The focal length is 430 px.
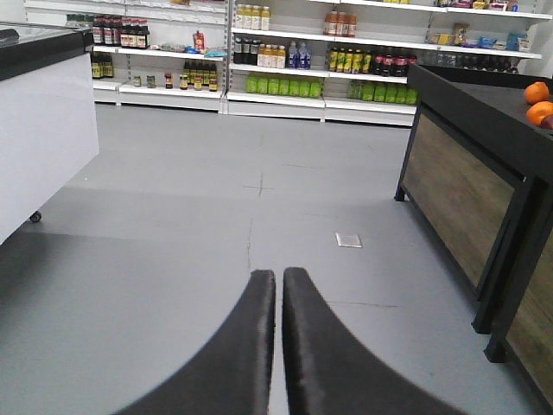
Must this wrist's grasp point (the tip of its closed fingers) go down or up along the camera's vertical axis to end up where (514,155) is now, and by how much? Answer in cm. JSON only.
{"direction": "up", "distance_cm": 14.5}

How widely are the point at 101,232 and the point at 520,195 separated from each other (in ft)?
5.433

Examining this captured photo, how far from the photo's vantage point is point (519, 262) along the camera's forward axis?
1.295 m

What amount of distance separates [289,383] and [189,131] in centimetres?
337.0

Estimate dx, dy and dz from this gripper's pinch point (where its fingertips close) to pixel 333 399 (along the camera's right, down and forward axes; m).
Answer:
(0.008, -0.001, -0.059)

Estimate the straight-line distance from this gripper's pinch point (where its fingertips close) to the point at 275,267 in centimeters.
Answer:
169.7

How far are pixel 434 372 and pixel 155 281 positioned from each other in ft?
3.353

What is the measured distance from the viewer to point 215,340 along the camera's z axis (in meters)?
0.081

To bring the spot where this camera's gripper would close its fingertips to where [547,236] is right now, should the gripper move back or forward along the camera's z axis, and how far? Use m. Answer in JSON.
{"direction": "forward", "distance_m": 1.067}

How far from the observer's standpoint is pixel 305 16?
12.987 feet

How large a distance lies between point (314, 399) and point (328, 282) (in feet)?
5.615

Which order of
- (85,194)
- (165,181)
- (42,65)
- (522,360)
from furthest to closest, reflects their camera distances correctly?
(165,181), (85,194), (42,65), (522,360)

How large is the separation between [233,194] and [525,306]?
1539mm

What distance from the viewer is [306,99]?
398.2 cm

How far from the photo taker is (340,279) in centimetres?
175.2

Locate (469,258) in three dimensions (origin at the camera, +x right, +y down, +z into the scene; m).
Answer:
(0.740, 0.245, 1.632)

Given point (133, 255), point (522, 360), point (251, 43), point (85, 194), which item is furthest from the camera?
point (251, 43)

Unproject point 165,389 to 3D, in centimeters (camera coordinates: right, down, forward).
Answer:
(-1.6, 2.9, 6.3)

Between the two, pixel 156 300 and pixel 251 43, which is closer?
pixel 156 300

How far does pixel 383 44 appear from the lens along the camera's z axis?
379.6cm

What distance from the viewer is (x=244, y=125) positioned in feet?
11.970

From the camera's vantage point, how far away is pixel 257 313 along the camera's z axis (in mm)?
91

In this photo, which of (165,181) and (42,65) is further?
(165,181)

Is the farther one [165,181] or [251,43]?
[251,43]

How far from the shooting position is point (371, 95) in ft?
13.352

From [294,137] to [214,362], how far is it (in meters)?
3.424

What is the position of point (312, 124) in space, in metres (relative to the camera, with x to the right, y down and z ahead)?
(0.341, -0.616, 3.840)
